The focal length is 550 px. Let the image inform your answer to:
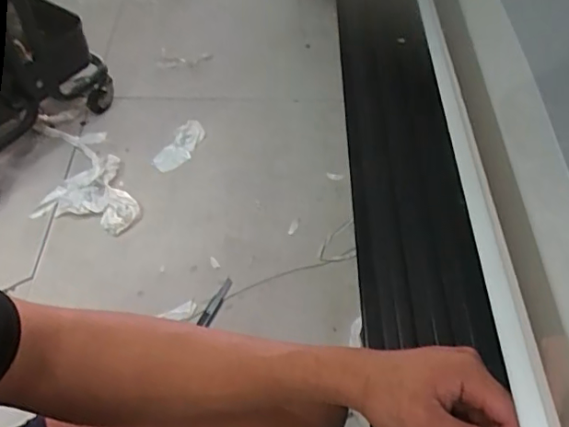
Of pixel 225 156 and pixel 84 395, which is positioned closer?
pixel 84 395

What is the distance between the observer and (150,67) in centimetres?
142.3

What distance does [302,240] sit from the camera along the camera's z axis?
3.403 feet

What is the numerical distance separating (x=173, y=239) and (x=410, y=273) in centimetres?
59.4

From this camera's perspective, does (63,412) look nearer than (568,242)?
No

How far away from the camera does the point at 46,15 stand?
1086 millimetres

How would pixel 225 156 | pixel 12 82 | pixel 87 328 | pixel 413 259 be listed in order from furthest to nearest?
pixel 225 156 → pixel 12 82 → pixel 413 259 → pixel 87 328

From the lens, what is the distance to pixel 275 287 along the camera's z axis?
3.247 ft

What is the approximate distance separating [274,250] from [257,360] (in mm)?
611

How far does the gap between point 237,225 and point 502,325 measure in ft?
2.432

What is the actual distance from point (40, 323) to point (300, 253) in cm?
64.8

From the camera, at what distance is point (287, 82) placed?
131.7 centimetres

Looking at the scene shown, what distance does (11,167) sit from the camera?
3.726 ft

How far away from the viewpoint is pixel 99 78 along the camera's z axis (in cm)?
121.7

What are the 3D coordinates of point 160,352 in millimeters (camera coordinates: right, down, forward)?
(-95, 106, 418)

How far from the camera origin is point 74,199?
1.070m

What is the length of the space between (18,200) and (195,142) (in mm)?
372

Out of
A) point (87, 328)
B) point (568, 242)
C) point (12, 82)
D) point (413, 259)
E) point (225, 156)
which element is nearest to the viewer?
point (568, 242)

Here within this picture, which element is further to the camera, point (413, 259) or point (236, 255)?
point (236, 255)

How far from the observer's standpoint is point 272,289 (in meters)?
0.988

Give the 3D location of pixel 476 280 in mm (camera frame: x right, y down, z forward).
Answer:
(169, 59, 483)

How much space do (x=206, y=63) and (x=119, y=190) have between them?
1.606 ft

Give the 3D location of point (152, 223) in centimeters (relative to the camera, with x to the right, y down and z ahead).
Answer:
(-25.4, 1.9, 105.4)
